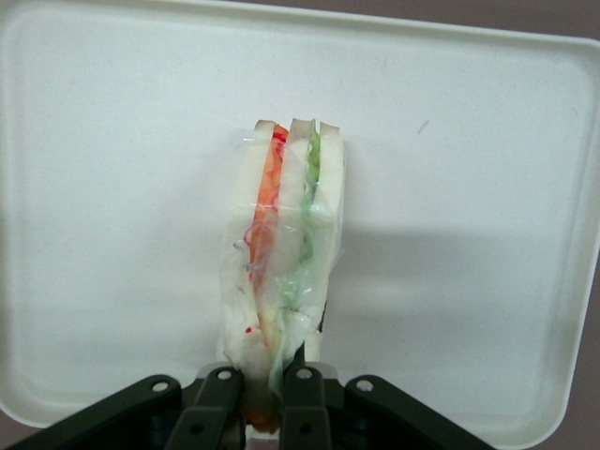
The distance from the camera to the point at (293,128) is 0.192 m.
distance from the point at (94,132) to the point at (62,219) is roughly 0.058 m
The distance between the lens and the point at (128,314) is 0.236 m.
The distance of the point at (117,172) from the point at (293,128) is about 0.114 m.
